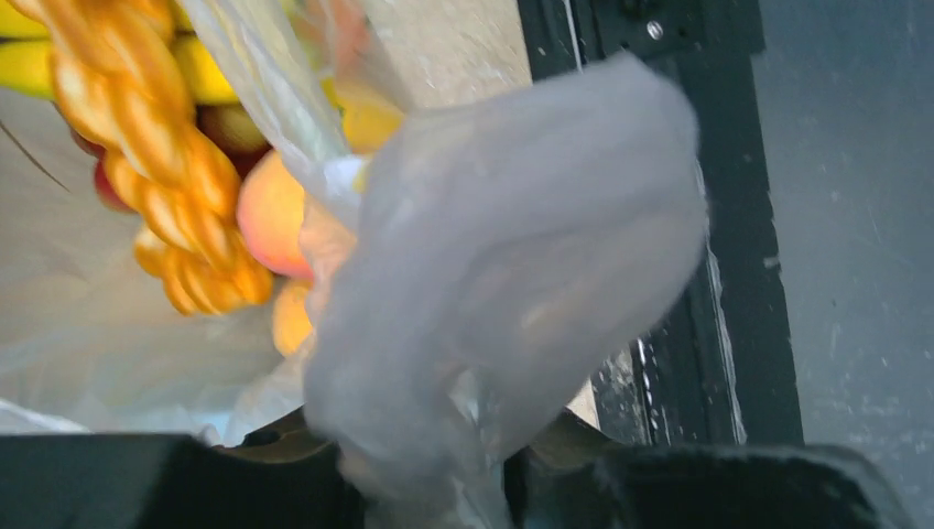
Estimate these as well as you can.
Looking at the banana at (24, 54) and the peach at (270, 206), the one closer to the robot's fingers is the peach.
